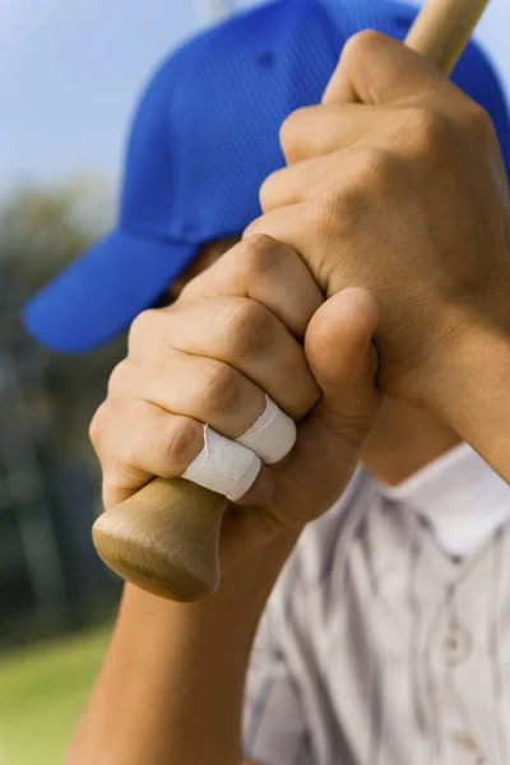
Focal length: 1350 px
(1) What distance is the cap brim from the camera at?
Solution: The camera is 607 mm from the cap brim.
